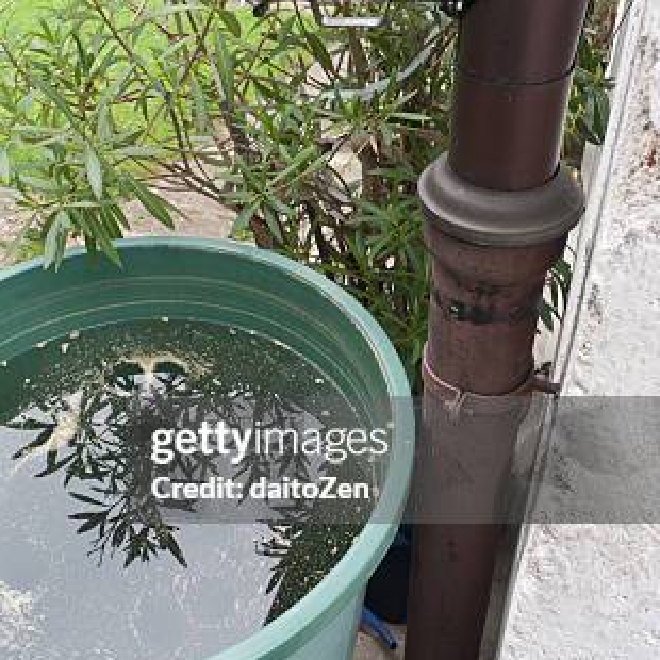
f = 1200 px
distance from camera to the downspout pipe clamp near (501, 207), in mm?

Approximately 1039 mm

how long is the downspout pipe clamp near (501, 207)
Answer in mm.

Approximately 140 mm

